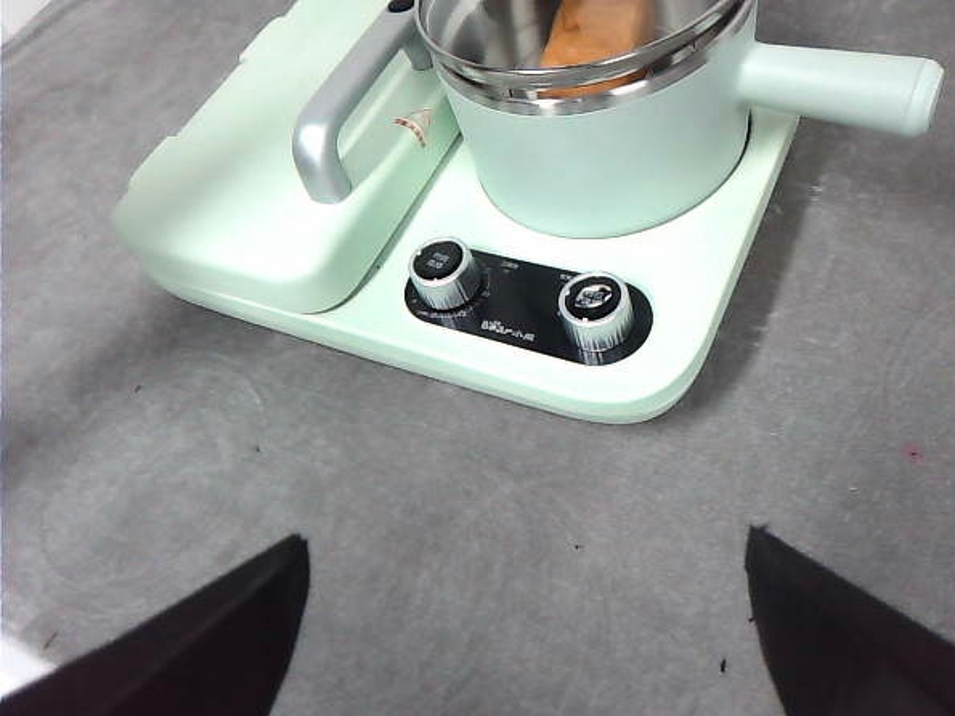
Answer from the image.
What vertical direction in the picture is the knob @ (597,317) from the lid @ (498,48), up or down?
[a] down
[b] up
a

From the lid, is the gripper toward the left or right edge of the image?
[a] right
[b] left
a

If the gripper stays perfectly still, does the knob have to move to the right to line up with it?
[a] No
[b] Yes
a

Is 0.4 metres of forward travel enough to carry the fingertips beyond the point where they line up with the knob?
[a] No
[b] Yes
b

